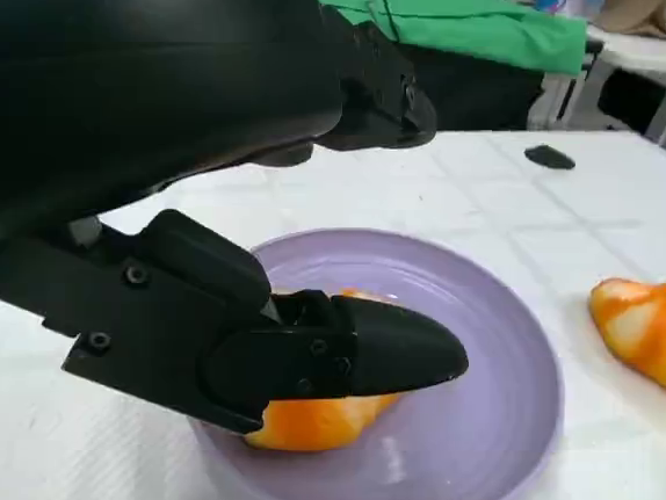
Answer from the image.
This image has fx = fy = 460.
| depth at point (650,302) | 27.4 cm |
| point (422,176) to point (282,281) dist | 22.9 cm |
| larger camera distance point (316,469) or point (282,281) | Point (282,281) |
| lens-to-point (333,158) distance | 48.0 cm |
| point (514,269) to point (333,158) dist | 22.4 cm |
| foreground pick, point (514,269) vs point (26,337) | Point (26,337) |
